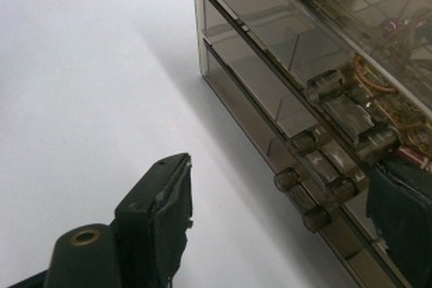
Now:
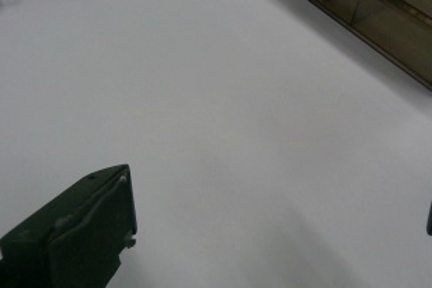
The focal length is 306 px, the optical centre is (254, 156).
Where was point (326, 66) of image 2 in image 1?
out of view
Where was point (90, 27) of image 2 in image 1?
out of view
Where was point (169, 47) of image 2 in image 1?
hidden
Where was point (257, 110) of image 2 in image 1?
out of view
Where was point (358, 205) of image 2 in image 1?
out of view
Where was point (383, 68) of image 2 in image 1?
out of view
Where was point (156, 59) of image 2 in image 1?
out of view
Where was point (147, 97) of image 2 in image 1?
out of view
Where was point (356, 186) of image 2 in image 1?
out of view
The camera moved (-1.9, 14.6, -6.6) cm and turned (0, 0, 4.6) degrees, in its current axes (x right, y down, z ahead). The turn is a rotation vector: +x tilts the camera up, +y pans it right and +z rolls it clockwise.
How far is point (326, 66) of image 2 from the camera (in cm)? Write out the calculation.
Same point in image 1: out of view, so can't triangulate
Depth ≈ 20.8 cm
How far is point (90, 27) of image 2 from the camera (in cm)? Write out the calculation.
Same point in image 1: out of view, so can't triangulate
Depth ≈ 22.3 cm
